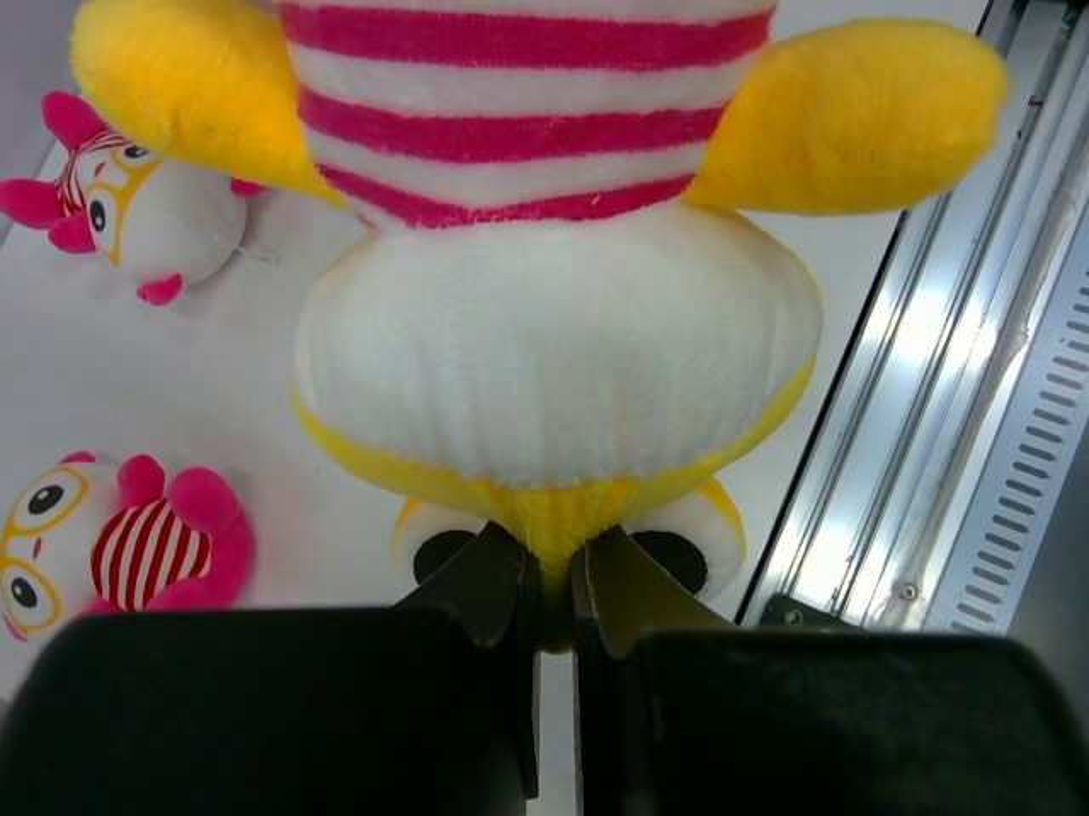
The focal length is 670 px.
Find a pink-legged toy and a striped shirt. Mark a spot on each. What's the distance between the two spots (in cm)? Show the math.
Pink-legged toy: at (104, 539), depth ~ 42.8 cm
Striped shirt: at (148, 551), depth ~ 42.8 cm
Gap across the image ~ 3.0 cm
Depth gap = 42.8 - 42.8 = 0.0 cm
Total distance = sqrt(gap across the image**2 + depth gap**2) = sqrt(3.0**2 + 0.0**2) = 3.0 cm
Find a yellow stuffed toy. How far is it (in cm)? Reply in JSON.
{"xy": [557, 335], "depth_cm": 9.2}
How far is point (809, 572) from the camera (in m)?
0.39
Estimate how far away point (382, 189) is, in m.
0.10
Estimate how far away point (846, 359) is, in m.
0.41
